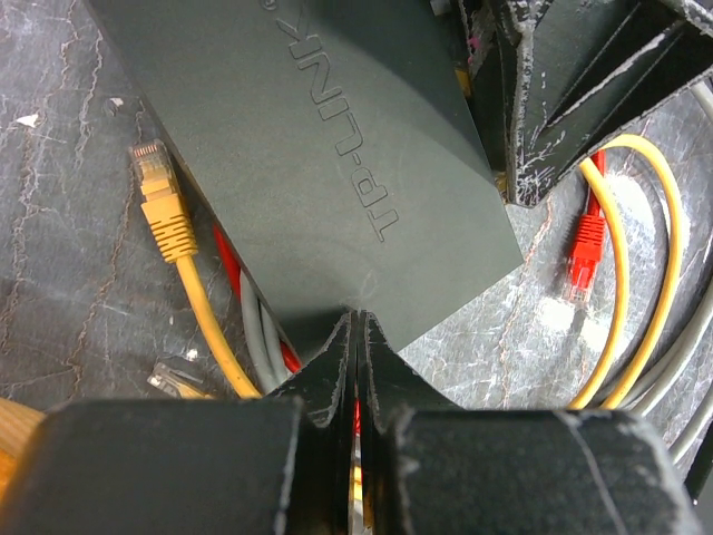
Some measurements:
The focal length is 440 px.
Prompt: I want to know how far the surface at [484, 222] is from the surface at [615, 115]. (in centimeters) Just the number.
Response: 5.6

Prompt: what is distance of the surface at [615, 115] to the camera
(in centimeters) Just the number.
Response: 14.6

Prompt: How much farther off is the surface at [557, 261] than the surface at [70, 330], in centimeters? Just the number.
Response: 5.7

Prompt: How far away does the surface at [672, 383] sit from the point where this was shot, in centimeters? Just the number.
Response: 24.4

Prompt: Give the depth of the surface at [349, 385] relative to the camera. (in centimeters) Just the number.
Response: 8.8

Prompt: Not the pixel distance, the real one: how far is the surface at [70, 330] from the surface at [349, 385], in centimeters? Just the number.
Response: 12.7

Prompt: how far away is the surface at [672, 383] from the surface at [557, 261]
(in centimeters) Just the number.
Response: 10.7

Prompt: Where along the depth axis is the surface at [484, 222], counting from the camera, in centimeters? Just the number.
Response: 16.8

